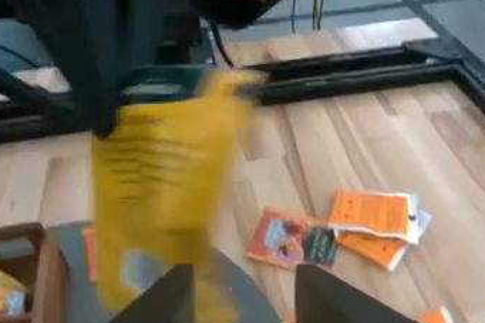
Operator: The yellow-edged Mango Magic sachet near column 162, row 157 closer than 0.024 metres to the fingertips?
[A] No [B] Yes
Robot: A
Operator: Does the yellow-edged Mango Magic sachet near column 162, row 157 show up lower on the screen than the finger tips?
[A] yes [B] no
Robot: B
